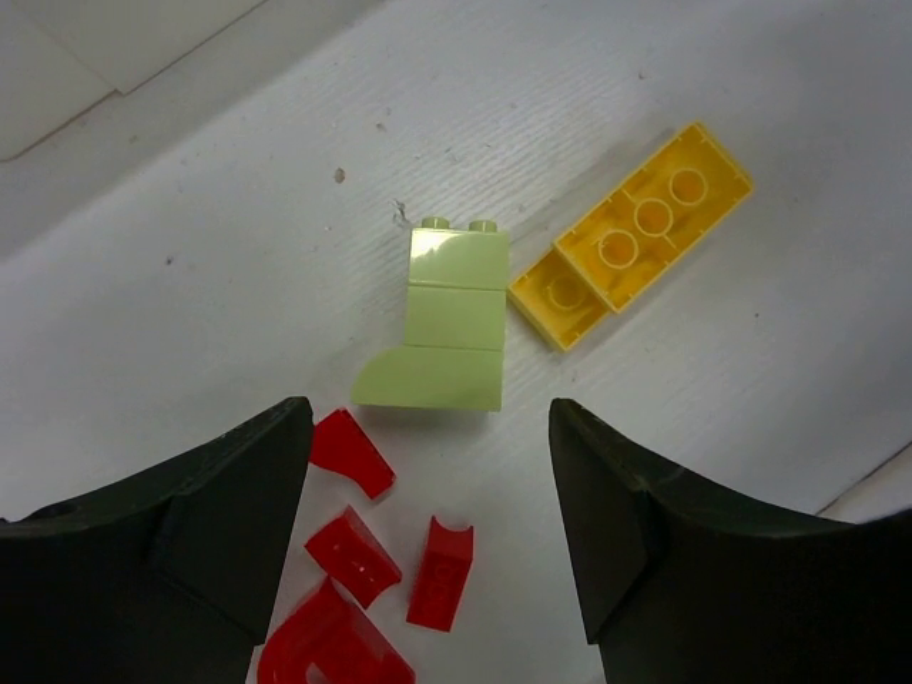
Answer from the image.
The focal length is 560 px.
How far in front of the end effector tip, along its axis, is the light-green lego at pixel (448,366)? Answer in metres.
Looks like 0.023 metres.
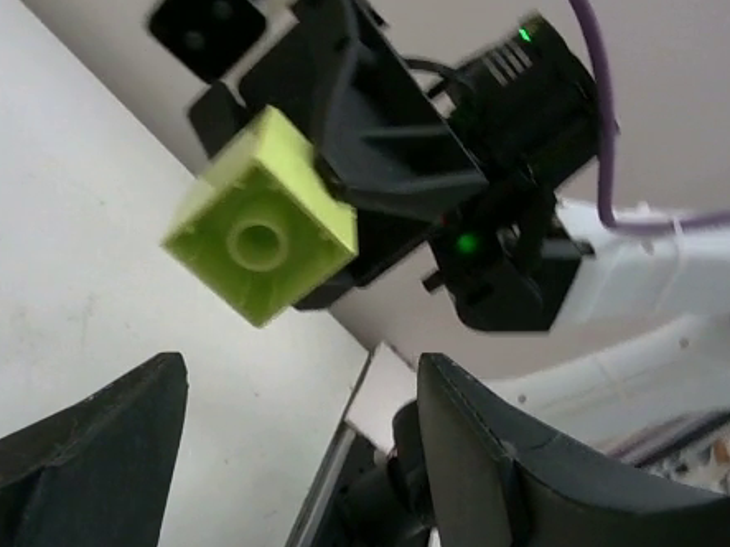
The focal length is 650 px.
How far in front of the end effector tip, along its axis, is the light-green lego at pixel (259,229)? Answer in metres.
Looks like 0.027 metres.
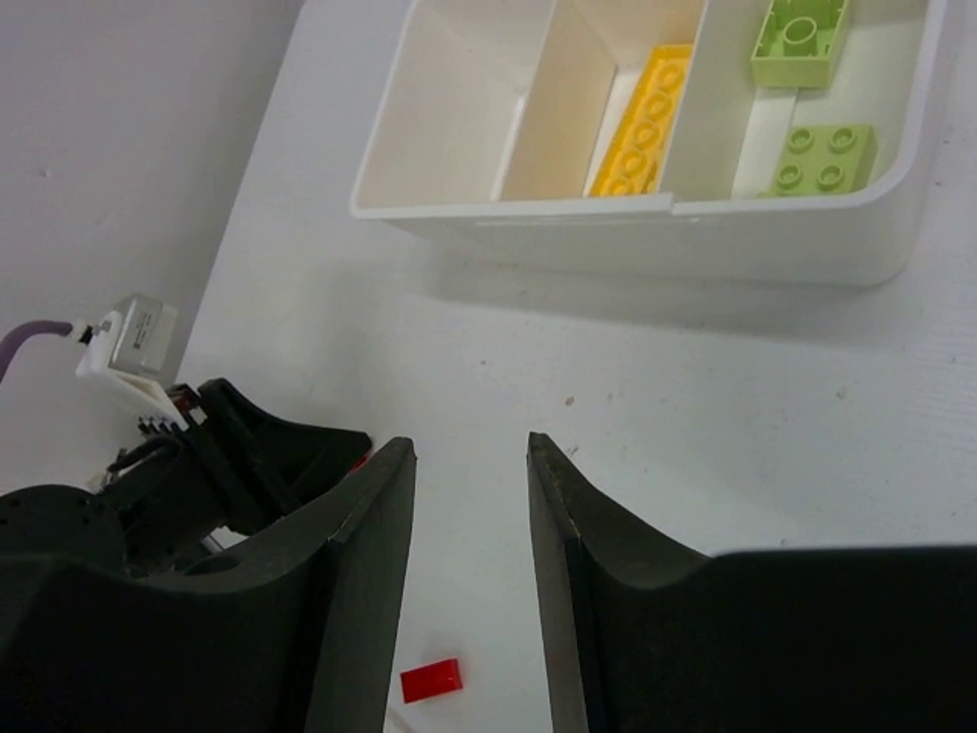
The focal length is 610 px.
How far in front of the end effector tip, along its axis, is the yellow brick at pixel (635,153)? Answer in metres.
Looks like 0.206 metres.
